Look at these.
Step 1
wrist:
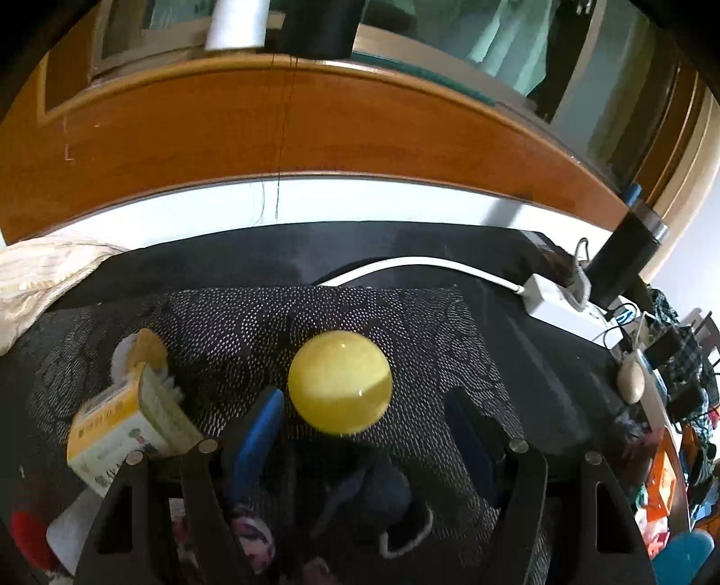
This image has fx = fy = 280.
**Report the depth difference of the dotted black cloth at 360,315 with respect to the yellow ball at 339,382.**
The dotted black cloth at 360,315 is farther by 8.5 centimetres.

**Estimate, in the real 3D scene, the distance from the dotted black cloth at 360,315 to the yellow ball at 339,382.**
I get 9.1 centimetres.

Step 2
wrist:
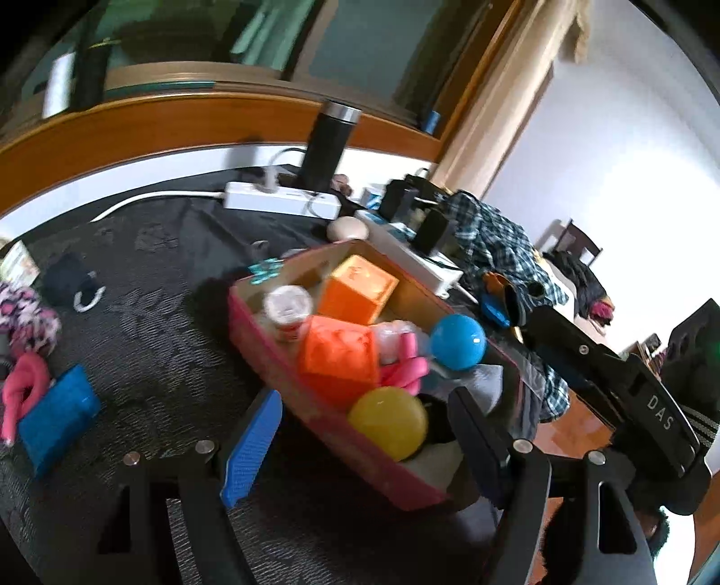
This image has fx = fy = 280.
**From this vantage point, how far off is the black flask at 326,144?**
About 38.7 centimetres from the camera.

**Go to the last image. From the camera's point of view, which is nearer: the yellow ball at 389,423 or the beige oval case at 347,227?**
Going with the yellow ball.

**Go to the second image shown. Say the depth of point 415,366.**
Looks like 22.8 centimetres.

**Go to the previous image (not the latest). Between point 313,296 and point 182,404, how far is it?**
Roughly 12.1 centimetres in a straight line.

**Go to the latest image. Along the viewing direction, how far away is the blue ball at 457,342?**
The camera is 24.1 centimetres from the blue ball at 457,342.

